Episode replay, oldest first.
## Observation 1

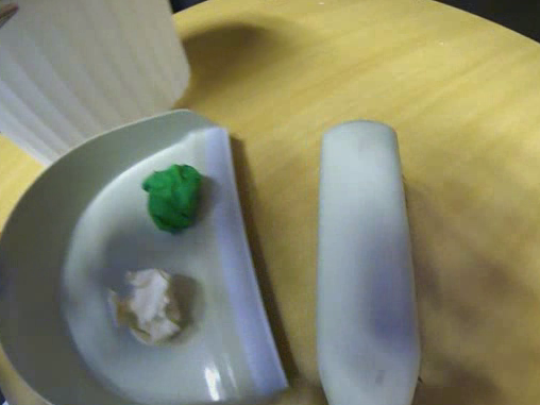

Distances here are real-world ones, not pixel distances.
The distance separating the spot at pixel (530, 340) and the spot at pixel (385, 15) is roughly 16 inches.
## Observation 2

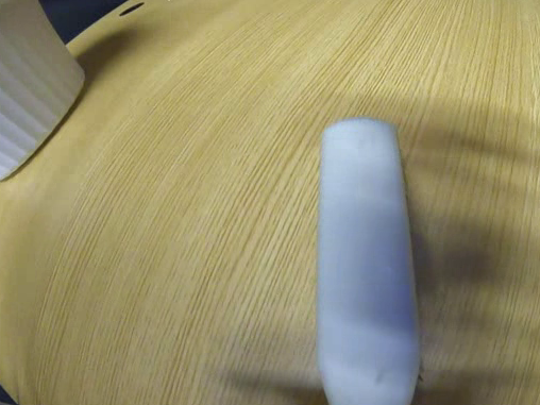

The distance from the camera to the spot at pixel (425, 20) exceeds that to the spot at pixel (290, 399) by 4 inches.
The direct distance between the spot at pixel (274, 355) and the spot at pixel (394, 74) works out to 9 inches.
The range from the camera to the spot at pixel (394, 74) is 9 inches.
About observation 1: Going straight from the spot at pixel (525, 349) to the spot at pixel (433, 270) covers 3 inches.
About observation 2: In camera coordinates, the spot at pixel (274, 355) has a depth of 6 inches.
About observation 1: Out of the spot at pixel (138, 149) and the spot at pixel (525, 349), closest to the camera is the spot at pixel (525, 349).
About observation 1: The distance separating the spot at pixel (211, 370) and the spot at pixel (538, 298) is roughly 8 inches.
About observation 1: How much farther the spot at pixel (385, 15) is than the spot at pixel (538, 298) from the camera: 7 inches.
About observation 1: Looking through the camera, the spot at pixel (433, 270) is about 7 inches away.
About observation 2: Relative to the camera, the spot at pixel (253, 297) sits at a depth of 7 inches.
